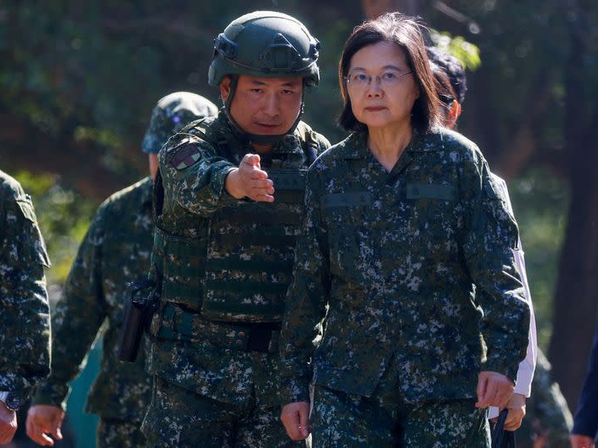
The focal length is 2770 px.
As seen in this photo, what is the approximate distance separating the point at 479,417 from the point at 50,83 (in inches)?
609

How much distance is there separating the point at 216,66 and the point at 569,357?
2113cm

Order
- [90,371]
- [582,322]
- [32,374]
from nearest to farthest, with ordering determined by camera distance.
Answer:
[32,374]
[90,371]
[582,322]

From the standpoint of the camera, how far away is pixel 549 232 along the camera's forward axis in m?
49.8

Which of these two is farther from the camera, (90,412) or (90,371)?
(90,371)

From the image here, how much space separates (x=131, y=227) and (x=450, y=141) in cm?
443

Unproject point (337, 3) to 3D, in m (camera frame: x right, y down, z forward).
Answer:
(0.37, -2.09, 26.28)

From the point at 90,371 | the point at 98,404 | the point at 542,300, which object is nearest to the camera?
the point at 98,404

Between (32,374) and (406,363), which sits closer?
(406,363)

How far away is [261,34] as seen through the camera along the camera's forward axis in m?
10.5

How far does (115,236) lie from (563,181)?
2157cm

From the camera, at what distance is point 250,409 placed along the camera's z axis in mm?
10290

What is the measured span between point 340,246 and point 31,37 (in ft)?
48.8

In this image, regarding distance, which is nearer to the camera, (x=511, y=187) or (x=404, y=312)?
(x=404, y=312)

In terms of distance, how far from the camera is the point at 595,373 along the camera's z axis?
11.3m

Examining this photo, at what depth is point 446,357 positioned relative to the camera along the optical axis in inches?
355

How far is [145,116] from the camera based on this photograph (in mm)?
24444

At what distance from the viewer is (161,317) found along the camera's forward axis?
413 inches

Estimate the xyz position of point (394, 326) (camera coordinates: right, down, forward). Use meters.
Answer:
(0.31, 0.33, 9.02)

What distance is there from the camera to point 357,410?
8.99m

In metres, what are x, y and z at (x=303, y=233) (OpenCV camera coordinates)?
(0.01, 0.03, 9.47)

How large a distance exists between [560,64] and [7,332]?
1651 cm

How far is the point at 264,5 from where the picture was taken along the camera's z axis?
77.7 ft
